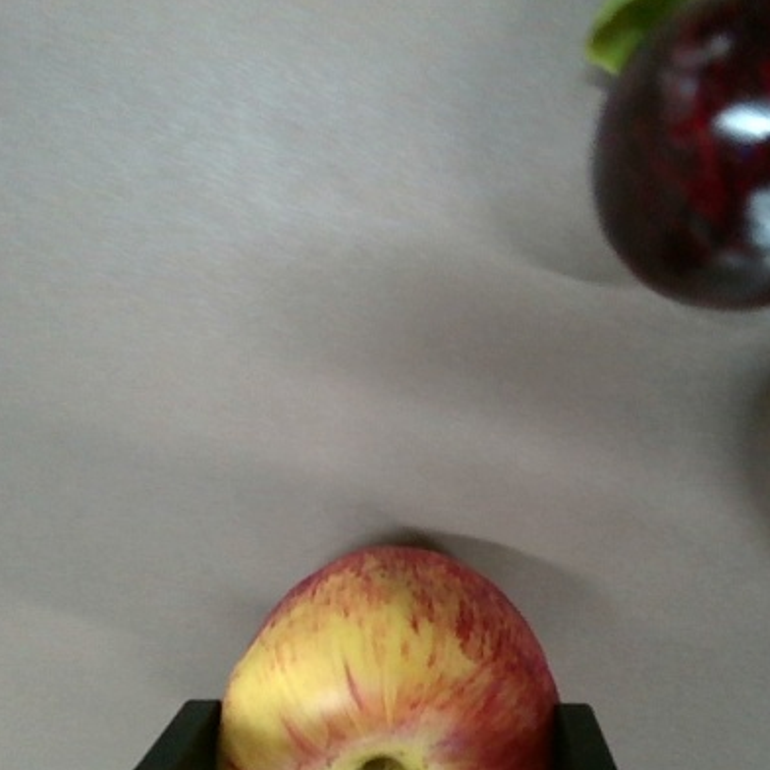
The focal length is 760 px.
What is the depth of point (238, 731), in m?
0.143
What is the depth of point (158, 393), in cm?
19.4
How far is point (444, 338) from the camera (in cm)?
18.6
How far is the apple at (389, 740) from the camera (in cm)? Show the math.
True size ≈ 6.3 cm
Opposite edges: (221, 735), (551, 746)
Size in the image = √((551 - 221)² + (746 - 735)²) = 330 px
Distance from the camera = focal length × true size / size in the image = 760 × 6.3 / 330 = 14.5 cm
